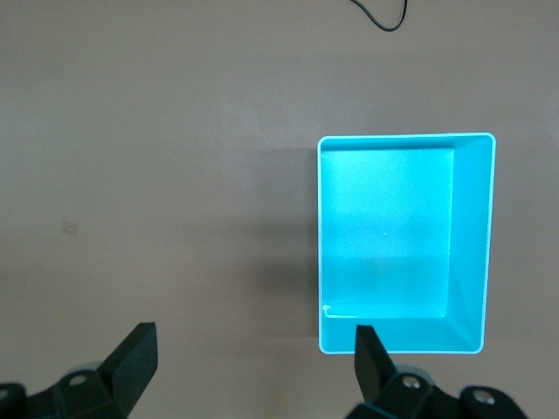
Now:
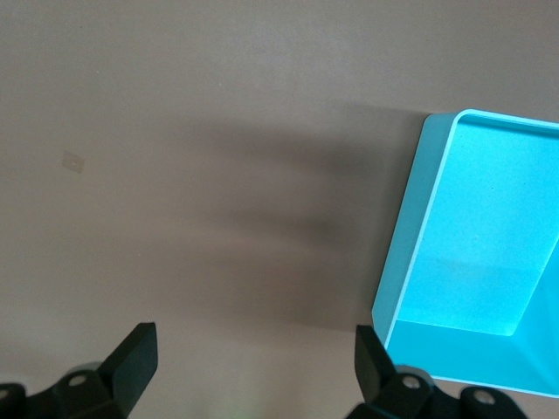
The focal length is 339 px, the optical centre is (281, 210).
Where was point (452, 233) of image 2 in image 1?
[366, 235]
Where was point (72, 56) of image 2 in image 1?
[65, 152]
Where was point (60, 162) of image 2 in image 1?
[60, 230]
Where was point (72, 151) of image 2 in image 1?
[68, 220]
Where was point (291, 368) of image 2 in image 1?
[265, 381]
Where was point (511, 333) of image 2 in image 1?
[444, 314]
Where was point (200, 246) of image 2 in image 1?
[172, 279]
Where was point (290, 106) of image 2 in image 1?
[221, 160]
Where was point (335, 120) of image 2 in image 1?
[255, 164]
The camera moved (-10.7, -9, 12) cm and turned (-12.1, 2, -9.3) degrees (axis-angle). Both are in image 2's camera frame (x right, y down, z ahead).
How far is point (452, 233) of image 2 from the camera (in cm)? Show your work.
Match in image 1: (366, 235)
Lens distortion: small
Corrected for the turn = (366, 235) rotated by (12.1, -2, 9.3) degrees = (354, 176)
Parallax in x = 354 - 452 = -98 px
Pixels from centre = 354 - 281 = 73 px
Depth = (focal length × move right - pixels from centre × move ahead) / parallax = (339 × (-10.7) - 73 × 12) / (-98) = (-3627.3 - 876) / (-98) = -4503.3 / (-98) = 46.0 cm
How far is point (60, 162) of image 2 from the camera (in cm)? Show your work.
Match in image 1: (60, 230)
Lens distortion: small
Corrected for the turn = (60, 230) rotated by (12.1, -2, 9.3) degrees = (43, 119)
Parallax in y = 119 - 162 = -43 px
Pixels from centre = 119 - 210 = -91 px
Depth = (focal length × move down - pixels from centre × move ahead) / parallax = (339 × (-9) - (-91) × 12) / (-43) = (-3051 - (-1092)) / (-43) = -1959 / (-43) = 45.6 cm
